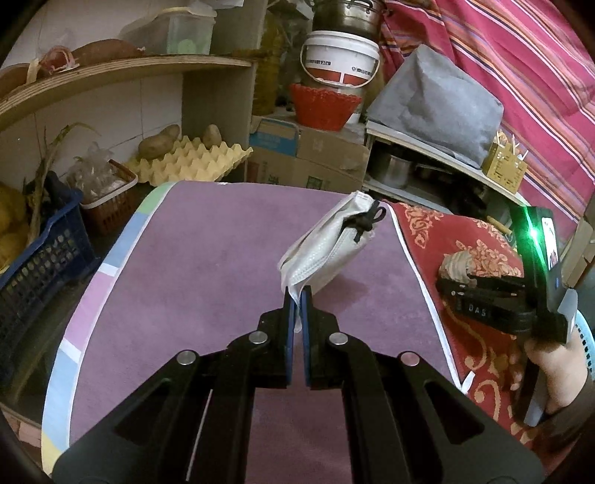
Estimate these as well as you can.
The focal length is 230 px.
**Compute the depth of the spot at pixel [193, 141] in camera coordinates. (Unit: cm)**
62.1

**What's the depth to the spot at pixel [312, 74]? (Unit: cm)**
70.3

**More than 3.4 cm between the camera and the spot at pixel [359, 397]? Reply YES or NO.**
YES.

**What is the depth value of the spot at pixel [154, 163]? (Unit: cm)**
47.9

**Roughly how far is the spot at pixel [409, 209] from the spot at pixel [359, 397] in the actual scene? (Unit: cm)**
35.5

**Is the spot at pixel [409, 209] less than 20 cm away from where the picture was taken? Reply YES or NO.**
NO.

